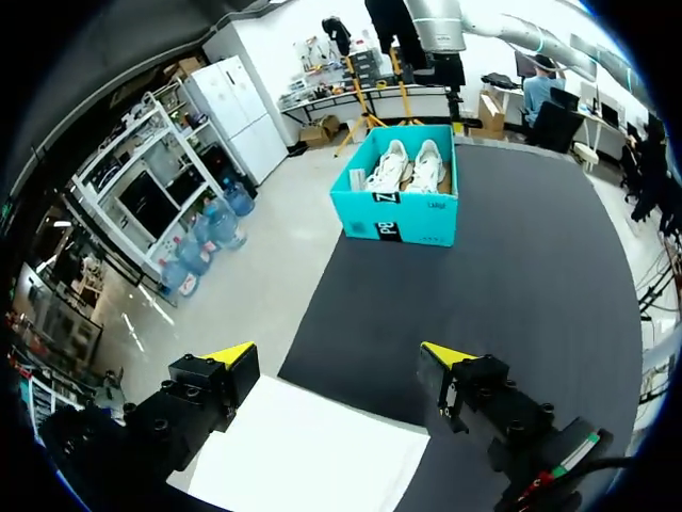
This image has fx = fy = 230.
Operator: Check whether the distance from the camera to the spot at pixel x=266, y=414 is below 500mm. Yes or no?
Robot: yes
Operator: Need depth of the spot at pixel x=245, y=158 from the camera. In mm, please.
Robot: 2536
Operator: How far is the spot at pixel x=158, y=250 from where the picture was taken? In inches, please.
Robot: 78.2
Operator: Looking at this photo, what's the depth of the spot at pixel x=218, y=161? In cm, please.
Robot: 229.2
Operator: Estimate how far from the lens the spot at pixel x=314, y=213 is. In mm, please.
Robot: 2049
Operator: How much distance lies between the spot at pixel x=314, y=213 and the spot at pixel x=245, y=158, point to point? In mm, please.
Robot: 1427
